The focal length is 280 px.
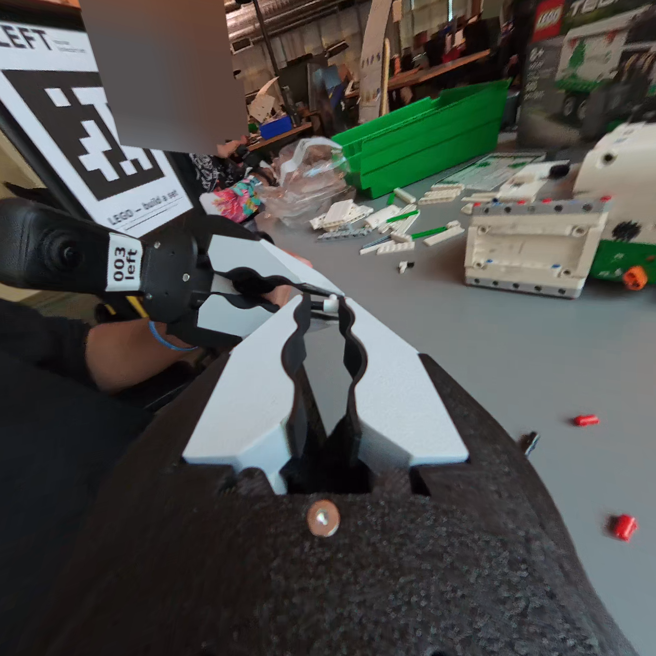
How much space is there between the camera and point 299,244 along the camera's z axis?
0.49 m

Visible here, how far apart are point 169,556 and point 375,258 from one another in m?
0.36

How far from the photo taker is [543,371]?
189 mm

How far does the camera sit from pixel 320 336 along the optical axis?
11.23 inches

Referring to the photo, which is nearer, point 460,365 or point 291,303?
point 291,303

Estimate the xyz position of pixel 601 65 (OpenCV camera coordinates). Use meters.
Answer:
(0.364, -0.349, 0.366)

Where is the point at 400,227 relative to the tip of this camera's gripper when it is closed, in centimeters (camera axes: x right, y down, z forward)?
(10.6, -13.1, 24.8)

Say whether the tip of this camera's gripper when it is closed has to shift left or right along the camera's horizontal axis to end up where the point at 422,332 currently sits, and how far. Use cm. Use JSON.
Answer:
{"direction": "right", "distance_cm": 8.6}

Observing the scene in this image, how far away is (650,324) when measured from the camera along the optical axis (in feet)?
0.62

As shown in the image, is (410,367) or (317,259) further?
(317,259)

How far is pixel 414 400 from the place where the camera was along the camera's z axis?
78 mm

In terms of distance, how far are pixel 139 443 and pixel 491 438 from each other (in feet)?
0.28

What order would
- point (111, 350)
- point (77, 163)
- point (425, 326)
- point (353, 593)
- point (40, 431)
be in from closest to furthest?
1. point (353, 593)
2. point (40, 431)
3. point (425, 326)
4. point (111, 350)
5. point (77, 163)

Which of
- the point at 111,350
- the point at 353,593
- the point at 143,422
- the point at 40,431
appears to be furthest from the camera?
the point at 111,350

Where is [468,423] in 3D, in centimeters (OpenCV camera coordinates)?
(3.6, 2.5, 7.1)

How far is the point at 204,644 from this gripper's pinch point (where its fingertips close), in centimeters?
13.0

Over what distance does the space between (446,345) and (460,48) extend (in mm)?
6127

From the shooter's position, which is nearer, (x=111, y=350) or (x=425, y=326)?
(x=425, y=326)

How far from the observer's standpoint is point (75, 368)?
342 mm

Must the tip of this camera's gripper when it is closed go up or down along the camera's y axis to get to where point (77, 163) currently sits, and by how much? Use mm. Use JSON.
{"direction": "up", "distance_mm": 218}

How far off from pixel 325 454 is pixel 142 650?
0.16 metres

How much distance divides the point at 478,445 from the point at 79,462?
199mm

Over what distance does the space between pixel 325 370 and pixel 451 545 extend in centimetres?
20.3

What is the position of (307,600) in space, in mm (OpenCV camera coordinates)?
(-3, 40, 41)

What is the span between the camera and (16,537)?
0.505 feet

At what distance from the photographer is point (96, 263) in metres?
0.17

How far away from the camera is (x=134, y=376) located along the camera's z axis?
381 millimetres
